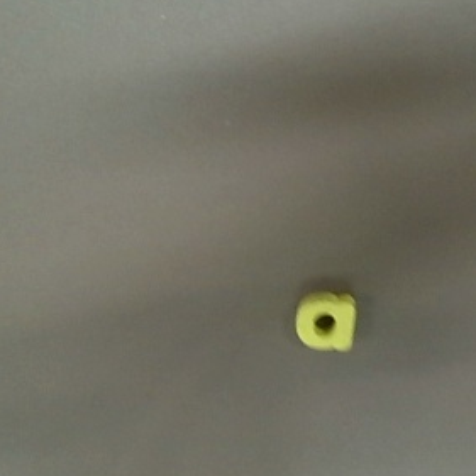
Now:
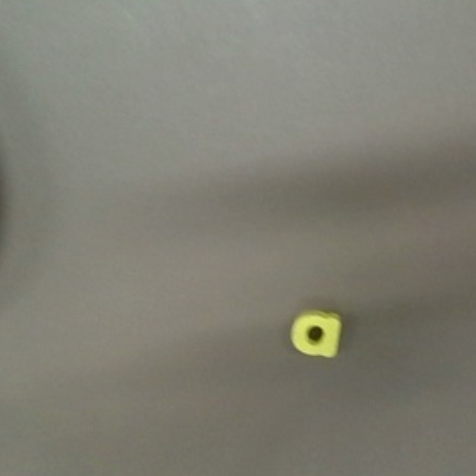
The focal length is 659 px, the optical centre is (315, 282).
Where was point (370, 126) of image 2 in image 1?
[383, 48]
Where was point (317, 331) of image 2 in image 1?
[327, 319]
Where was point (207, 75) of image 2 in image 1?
out of view
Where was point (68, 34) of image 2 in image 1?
out of view
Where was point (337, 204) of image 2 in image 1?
[344, 156]
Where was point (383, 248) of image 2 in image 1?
[406, 209]
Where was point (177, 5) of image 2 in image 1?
out of view
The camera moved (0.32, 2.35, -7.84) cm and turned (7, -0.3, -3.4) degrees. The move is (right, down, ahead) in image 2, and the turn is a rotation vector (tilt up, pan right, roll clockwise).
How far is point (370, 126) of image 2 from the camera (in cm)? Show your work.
In image 1: (383, 48)
Lens distortion: small
Corrected for the turn = (383, 48) rotated by (-7, 0.3, 3.4) degrees = (395, 139)
Parallax in x = 395 - 370 = 25 px
Pixels from centre = 395 - 315 = 80 px
Depth = (focal length * move right - pixels from centre * move ahead) / parallax = (659 * 0.32 - 80 * (-7.84)) / 25 = (210.88 - (-627.2)) / 25 = 838.08 / 25 = 33.5 cm
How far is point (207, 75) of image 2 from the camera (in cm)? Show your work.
In image 1: out of view, so can't triangulate
Depth by eye ≈ 32.2 cm
